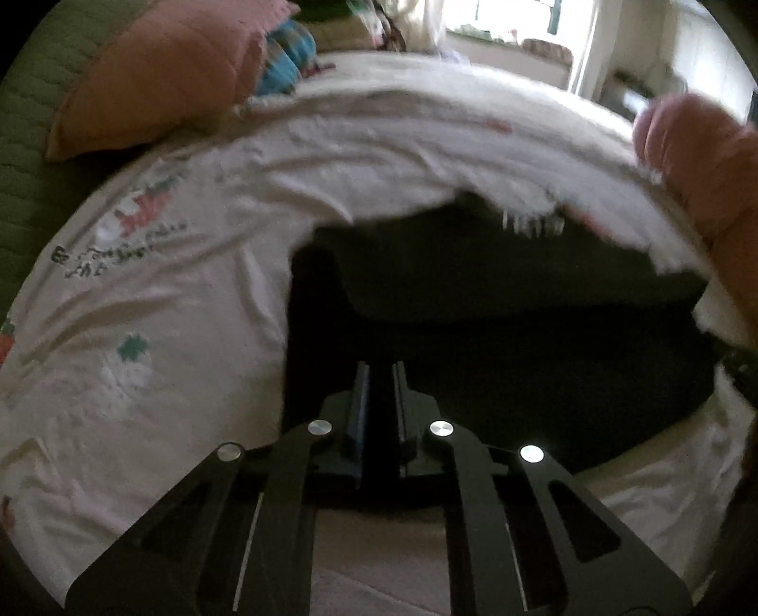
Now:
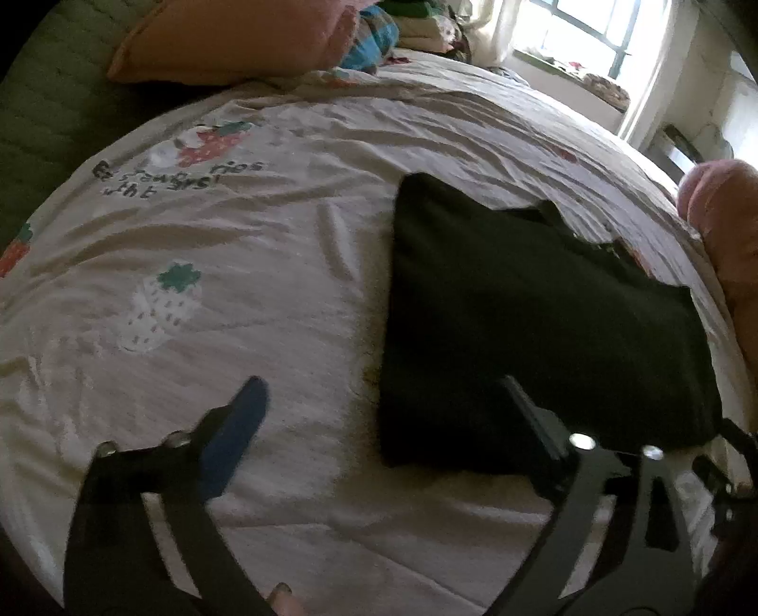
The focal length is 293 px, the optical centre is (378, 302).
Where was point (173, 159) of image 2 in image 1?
[116, 231]
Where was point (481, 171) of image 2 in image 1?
[398, 173]
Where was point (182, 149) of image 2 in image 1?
[122, 218]
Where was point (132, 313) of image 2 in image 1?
[104, 385]
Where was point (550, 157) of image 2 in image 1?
[480, 136]
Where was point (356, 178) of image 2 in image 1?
[269, 217]
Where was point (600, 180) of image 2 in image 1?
[540, 147]
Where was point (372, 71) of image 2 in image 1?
[290, 91]
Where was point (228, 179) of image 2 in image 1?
[159, 245]
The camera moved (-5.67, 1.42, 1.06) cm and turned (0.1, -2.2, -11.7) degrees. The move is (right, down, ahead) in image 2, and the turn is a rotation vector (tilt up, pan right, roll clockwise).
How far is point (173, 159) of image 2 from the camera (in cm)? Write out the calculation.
Same point in image 1: (116, 231)
Lens distortion: too large to triangulate
Estimated depth: about 25.5 cm
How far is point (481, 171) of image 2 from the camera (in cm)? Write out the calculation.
Same point in image 1: (398, 173)
Lens distortion: too large to triangulate
Estimated depth: about 30.7 cm
